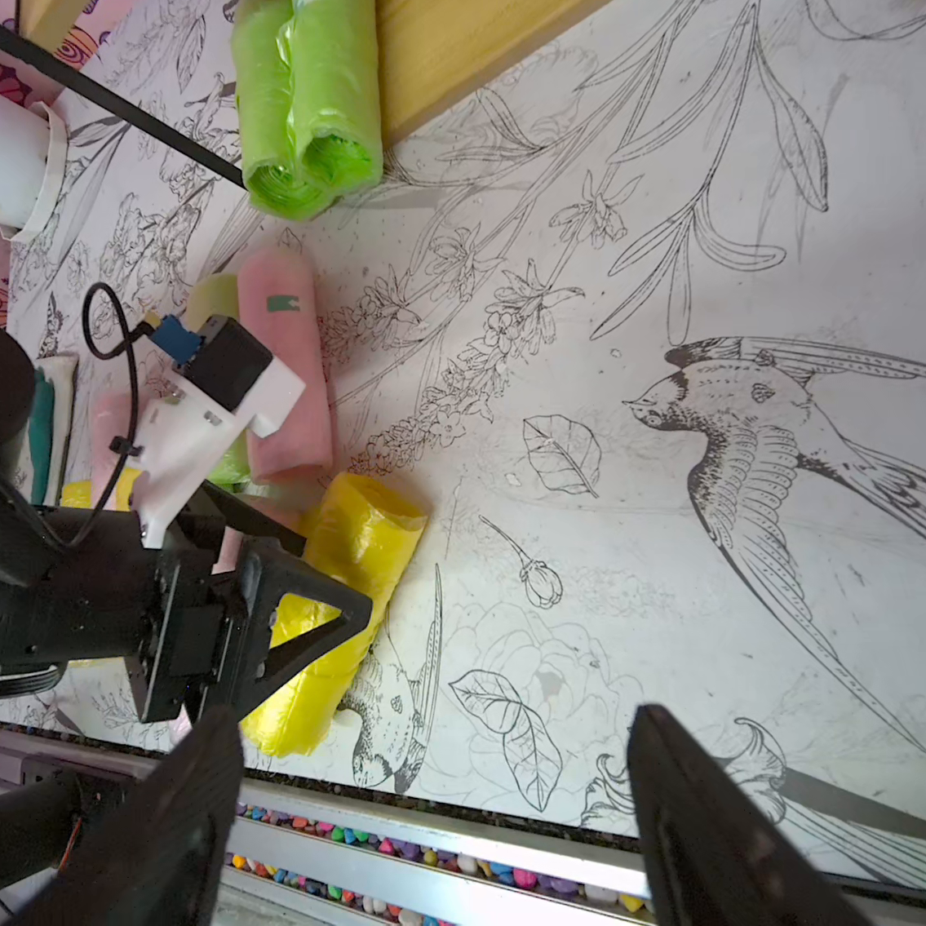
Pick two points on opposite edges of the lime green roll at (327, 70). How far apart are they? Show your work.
Real size ≈ 4.9 cm
Edges: (292, 72), (377, 69)
Apparent size = √((377 − 292)² + (72 − 69)²) = 85 px
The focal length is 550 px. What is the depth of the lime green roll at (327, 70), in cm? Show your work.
Distance = focal length × real size ÷ apparent size = 550 × 4.9 ÷ 85 = 31.7 cm
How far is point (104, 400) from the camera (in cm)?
45.1
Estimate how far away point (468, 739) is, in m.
0.278
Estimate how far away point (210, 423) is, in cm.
23.8
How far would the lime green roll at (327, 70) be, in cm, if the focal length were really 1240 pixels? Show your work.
Distance = focal length × real size ÷ apparent size = 1240 × 4.9 ÷ 85 = 71.5 cm
